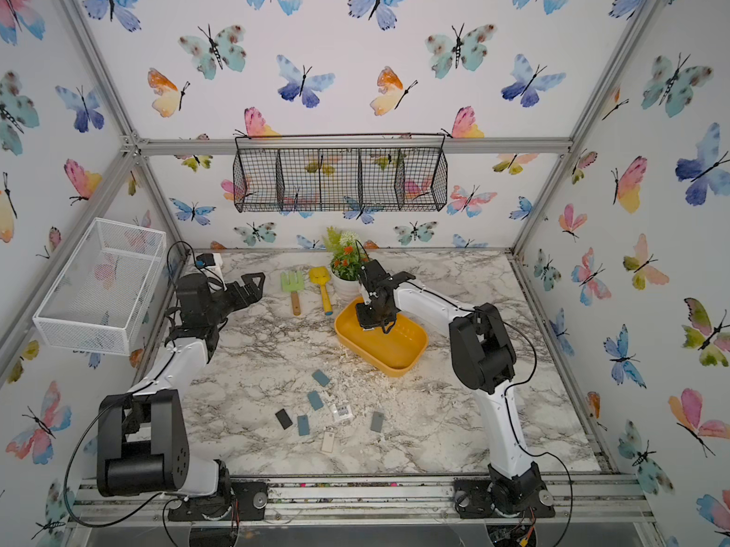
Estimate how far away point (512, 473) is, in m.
0.642
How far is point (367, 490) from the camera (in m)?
0.773
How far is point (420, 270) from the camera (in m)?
1.182
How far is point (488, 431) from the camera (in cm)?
64.8
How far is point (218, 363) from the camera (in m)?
0.966
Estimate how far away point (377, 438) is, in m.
0.842
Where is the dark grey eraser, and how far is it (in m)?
(283, 418), 0.868 m
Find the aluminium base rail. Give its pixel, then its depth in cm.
(406, 499), 76.7 cm
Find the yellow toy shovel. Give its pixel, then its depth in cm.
(320, 275), 113.6 cm
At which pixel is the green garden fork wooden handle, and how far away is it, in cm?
(293, 283), 114.6 cm
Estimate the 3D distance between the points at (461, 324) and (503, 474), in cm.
31.2
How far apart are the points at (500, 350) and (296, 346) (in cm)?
55.9
